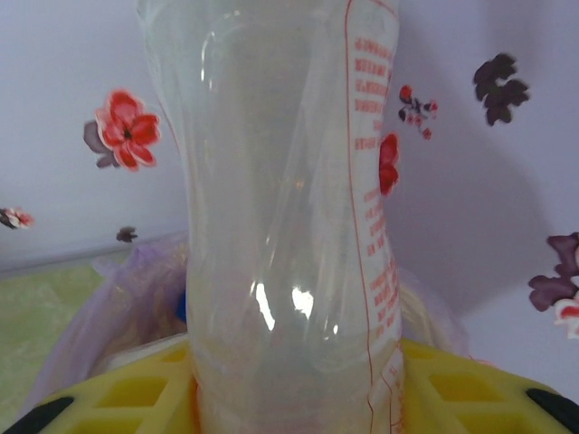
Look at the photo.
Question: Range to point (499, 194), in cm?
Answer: 30.7 centimetres

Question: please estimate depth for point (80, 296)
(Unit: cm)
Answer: 51.4 centimetres

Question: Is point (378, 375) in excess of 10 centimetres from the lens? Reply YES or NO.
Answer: NO

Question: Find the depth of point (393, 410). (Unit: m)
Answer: 0.070 metres

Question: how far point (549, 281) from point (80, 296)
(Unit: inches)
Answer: 22.5 inches

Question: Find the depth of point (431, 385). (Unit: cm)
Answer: 6.7 centimetres

